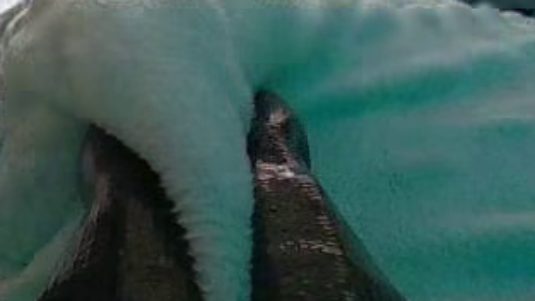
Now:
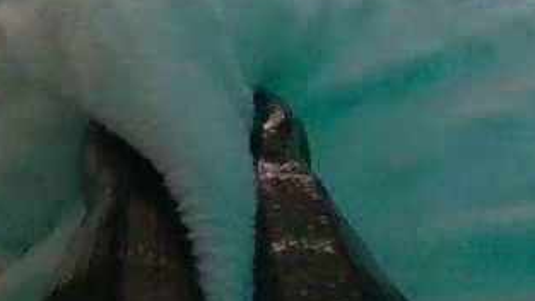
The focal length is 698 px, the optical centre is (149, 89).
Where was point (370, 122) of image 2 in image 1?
moved
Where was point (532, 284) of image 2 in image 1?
moved
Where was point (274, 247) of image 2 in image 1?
on the gripper
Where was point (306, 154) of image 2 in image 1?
on the gripper
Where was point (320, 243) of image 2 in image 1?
on the gripper
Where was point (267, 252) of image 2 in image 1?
on the gripper
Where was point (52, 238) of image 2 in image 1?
on the gripper
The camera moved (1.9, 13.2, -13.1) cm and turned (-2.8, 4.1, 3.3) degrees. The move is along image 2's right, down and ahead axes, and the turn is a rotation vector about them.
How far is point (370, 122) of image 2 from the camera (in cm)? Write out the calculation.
Match in image 1: it moved, so can't triangulate
Depth by eye ≈ 11.8 cm
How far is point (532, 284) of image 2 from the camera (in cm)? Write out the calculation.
Match in image 1: it moved, so can't triangulate
Depth by eye ≈ 9.5 cm
